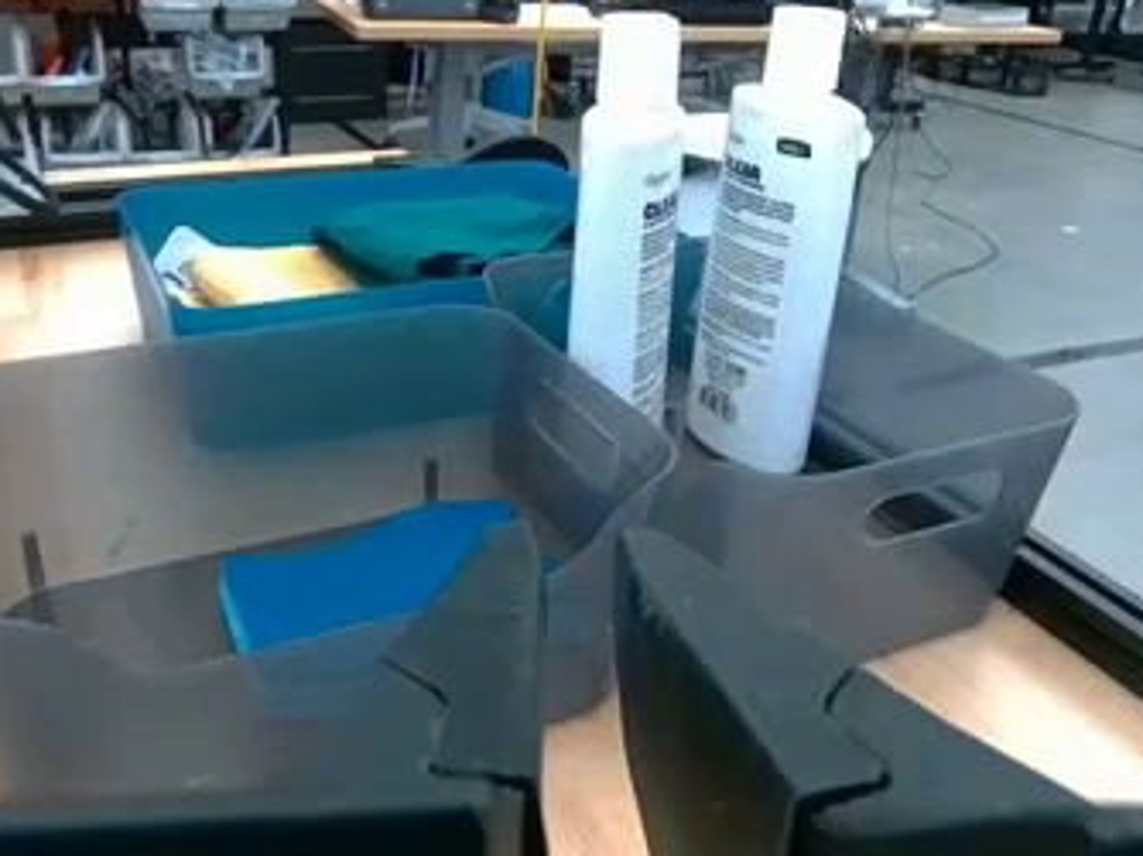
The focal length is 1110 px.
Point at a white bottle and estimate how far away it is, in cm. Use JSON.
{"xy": [799, 131], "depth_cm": 40.6}
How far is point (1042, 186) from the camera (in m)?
4.223
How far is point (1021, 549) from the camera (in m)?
0.382
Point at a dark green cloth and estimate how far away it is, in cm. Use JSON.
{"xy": [402, 241], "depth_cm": 55.2}
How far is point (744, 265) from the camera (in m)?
0.435
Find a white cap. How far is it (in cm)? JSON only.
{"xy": [638, 56], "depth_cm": 36.5}
